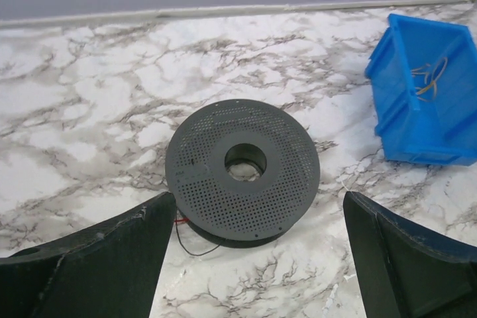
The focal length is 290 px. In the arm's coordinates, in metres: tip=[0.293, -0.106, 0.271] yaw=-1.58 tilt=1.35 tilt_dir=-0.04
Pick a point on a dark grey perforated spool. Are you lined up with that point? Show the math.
Dark grey perforated spool: at (238, 130)
Going straight down, the gripper lands at: (236, 267)
Error right in the picture ≈ -0.010 m
Error up in the picture ≈ 0.165 m
Picture right, in the arm's axes = (cos(yaw), sin(yaw)) = (cos(-1.58), sin(-1.58)) = (-0.009, -1.000)
Picture up, in the arm's axes = (-sin(yaw), cos(yaw)) = (1.000, -0.009)
Move = error right · picture right + error up · picture up = -0.010 · (-0.009, -1.000) + 0.165 · (1.000, -0.009) = (0.165, 0.009) m
New position = tip + move = (0.293, -0.106) + (0.165, 0.009) = (0.458, -0.097) m
Length of the move = √(0.165² + 0.009²) = 0.165 m
Lined up (within 0.02 m)? 0.165 ≥ 0.02, so no
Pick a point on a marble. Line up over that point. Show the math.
Marble: at (99, 86)
Going straight down, the gripper lands at: (236, 267)
Error right in the picture ≈ -0.236 m
Error up in the picture ≈ 0.271 m
Picture right, in the arm's axes = (cos(yaw), sin(yaw)) = (cos(-1.58), sin(-1.58)) = (-0.009, -1.000)
Picture up, in the arm's axes = (-sin(yaw), cos(yaw)) = (1.000, -0.009)
Move = error right · picture right + error up · picture up = -0.236 · (-0.009, -1.000) + 0.271 · (1.000, -0.009) = (0.273, 0.234) m
New position = tip + move = (0.293, -0.106) + (0.273, 0.234) = (0.566, 0.128) m
Length of the move = √(0.273² + 0.234²) = 0.360 m
Lined up already (within 0.02 m)? 0.360 ≥ 0.02, so no
